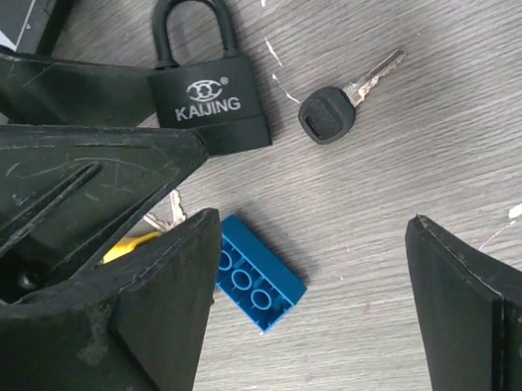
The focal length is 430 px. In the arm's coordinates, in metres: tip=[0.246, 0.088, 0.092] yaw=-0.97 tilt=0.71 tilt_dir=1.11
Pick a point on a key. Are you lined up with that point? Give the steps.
Key: at (326, 110)
Going straight down, the gripper lands at: (376, 163)
Gap right in the picture ≈ -0.025 m
Gap up in the picture ≈ 0.027 m
Picture right, in the arm's axes = (cos(yaw), sin(yaw)) = (cos(-0.97), sin(-0.97)) = (0.565, -0.825)
Picture up, in the arm's axes = (-sin(yaw), cos(yaw)) = (0.825, 0.565)
Move = gap right × picture right + gap up × picture up = -0.025 × (0.565, -0.825) + 0.027 × (0.825, 0.565) = (0.008, 0.036) m
Goal = tip + move = (0.246, 0.088) + (0.008, 0.036) = (0.254, 0.124) m
Distance to move = √(0.008² + 0.036²) = 0.037 m
Lined up (within 0.02 m)? 0.037 ≥ 0.02, so no
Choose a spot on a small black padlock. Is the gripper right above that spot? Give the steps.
Small black padlock: at (206, 97)
Going straight down, the gripper lands at: (376, 163)
Gap right in the picture ≈ -0.082 m
Gap up in the picture ≈ 0.033 m
Picture right, in the arm's axes = (cos(yaw), sin(yaw)) = (cos(-0.97), sin(-0.97)) = (0.565, -0.825)
Picture up, in the arm's axes = (-sin(yaw), cos(yaw)) = (0.825, 0.565)
Move = gap right × picture right + gap up × picture up = -0.082 × (0.565, -0.825) + 0.033 × (0.825, 0.565) = (-0.019, 0.086) m
Goal = tip + move = (0.246, 0.088) + (-0.019, 0.086) = (0.227, 0.174) m
Distance to move = √((-0.019)² + 0.086²) = 0.088 m
Lined up (within 0.02 m)? 0.088 ≥ 0.02, so no
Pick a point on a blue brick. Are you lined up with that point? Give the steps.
Blue brick: at (256, 279)
Going straight down, the gripper lands at: (376, 163)
Gap right in the picture ≈ -0.064 m
Gap up in the picture ≈ -0.072 m
Picture right, in the arm's axes = (cos(yaw), sin(yaw)) = (cos(-0.97), sin(-0.97)) = (0.565, -0.825)
Picture up, in the arm's axes = (-sin(yaw), cos(yaw)) = (0.825, 0.565)
Move = gap right × picture right + gap up × picture up = -0.064 × (0.565, -0.825) + (-0.072) × (0.825, 0.565) = (-0.096, 0.012) m
Goal = tip + move = (0.246, 0.088) + (-0.096, 0.012) = (0.150, 0.100) m
Distance to move = √((-0.096)² + 0.012²) = 0.097 m
Lined up (within 0.02 m)? 0.097 ≥ 0.02, so no
